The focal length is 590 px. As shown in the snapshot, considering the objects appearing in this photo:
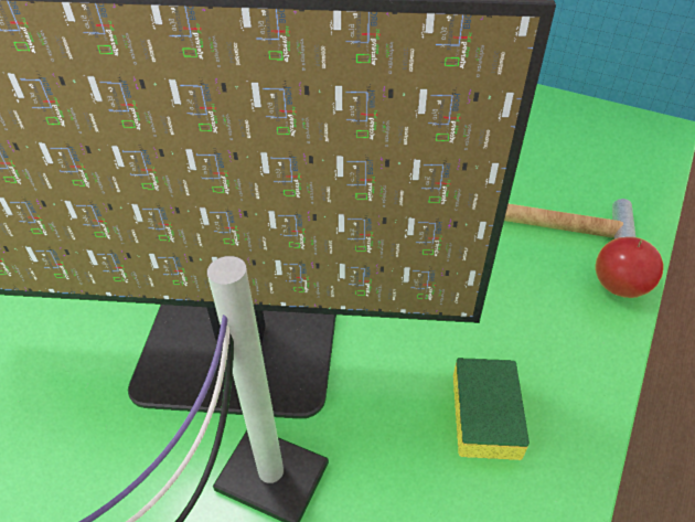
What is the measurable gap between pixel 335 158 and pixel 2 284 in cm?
40.8

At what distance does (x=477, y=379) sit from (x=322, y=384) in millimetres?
168

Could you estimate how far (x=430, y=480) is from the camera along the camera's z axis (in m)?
0.59

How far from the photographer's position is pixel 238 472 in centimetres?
58.0

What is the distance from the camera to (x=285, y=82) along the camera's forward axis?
44.2 cm

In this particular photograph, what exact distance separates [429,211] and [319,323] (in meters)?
0.25

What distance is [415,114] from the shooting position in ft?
1.48

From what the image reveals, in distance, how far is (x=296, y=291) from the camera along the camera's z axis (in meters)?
0.61

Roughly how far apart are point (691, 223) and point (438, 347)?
1.44 metres

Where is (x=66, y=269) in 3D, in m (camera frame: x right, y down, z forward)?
(-0.290, 0.009, 0.616)

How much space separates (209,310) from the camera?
0.66 meters

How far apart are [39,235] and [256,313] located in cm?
23.0

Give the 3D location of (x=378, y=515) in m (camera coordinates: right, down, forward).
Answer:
(0.030, 0.243, 0.564)

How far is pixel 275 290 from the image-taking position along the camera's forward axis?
61.2 centimetres

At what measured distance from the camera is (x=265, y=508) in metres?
0.56

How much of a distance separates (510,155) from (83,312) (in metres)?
0.55

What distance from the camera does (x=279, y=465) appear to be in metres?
0.56

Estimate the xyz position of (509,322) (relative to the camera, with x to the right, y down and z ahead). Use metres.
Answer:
(0.199, 0.076, 0.727)
